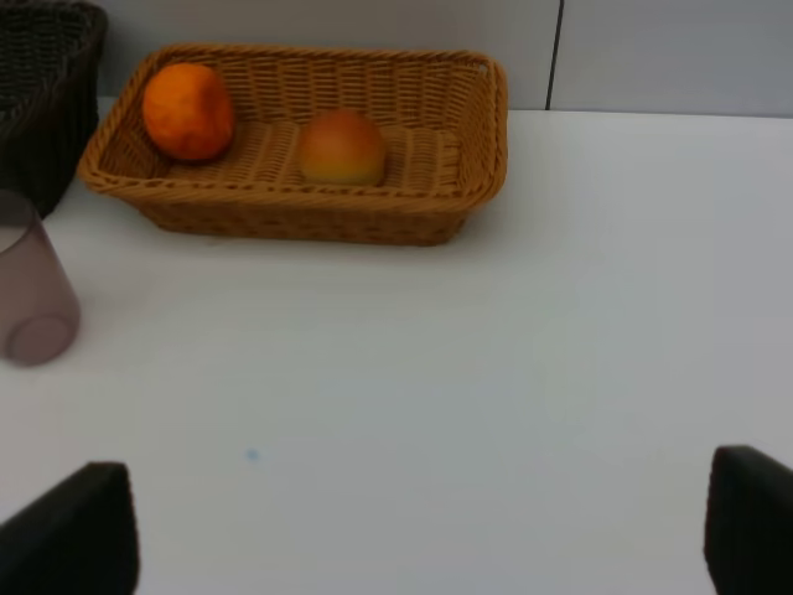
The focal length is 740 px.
forward TCP travel left to the translucent mauve cup: 32.4 centimetres
fingertip-to-translucent mauve cup lateral offset: Left: 21.9 centimetres
